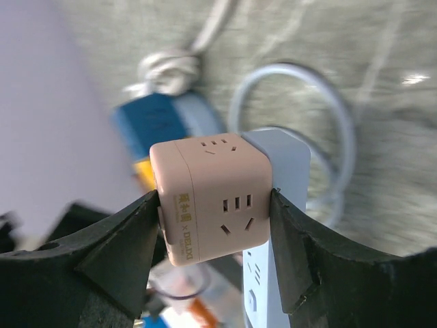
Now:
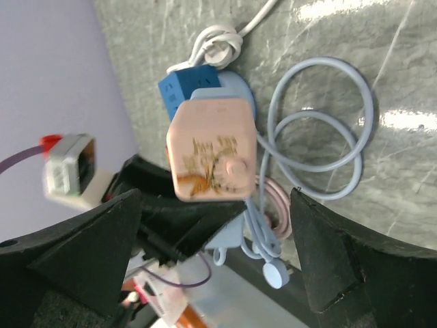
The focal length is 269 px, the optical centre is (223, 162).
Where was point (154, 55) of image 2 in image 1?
[121, 63]
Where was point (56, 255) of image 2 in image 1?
on the gripper
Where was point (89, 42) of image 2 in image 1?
[60, 43]
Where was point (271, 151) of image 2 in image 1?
hidden
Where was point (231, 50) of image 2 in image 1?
[184, 77]
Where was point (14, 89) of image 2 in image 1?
out of view
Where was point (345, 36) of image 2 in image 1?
[311, 70]
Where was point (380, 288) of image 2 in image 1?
on the gripper
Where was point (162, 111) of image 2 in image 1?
hidden
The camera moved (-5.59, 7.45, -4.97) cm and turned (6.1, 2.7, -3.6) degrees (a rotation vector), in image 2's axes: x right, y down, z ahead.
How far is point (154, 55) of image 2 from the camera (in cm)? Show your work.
Match in image 1: (121, 63)
Lens distortion: small
Without the rotation = (121, 63) rotated by (-6.1, -2.7, 3.6) degrees = (115, 86)
Shift in x = 115 − 154 = -39 px
Pixels from centre = 115 − 223 = -108 px
Depth = (focal length × move right − pixels from centre × move ahead) ÷ shift = (269 × (-5.59) − (-108) × (-4.97)) ÷ (-39) = (-1503.71 − 536.76) ÷ (-39) = -2040.47 ÷ (-39) = 52.3 cm
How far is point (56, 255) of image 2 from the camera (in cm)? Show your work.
Match in image 1: it moves with the camera, so can't triangulate
Depth ≈ 7.6 cm
